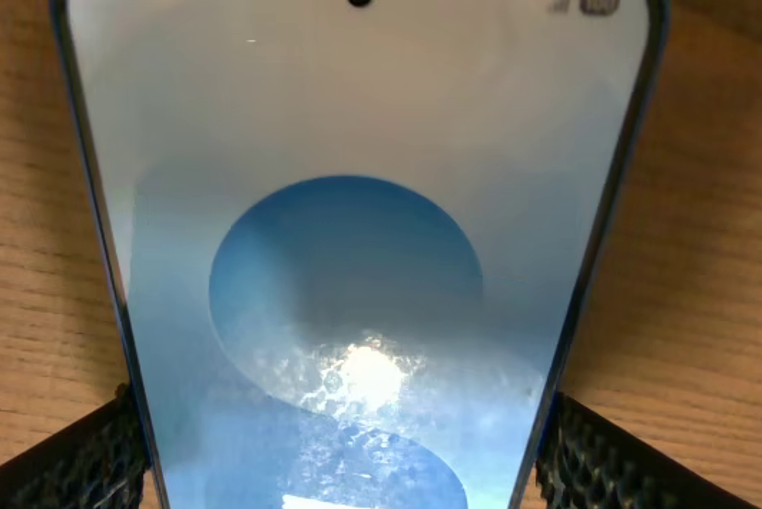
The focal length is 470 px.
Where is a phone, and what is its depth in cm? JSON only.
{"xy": [355, 152], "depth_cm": 6.6}
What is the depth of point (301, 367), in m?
0.08
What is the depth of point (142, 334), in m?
0.08
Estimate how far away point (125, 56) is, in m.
0.06
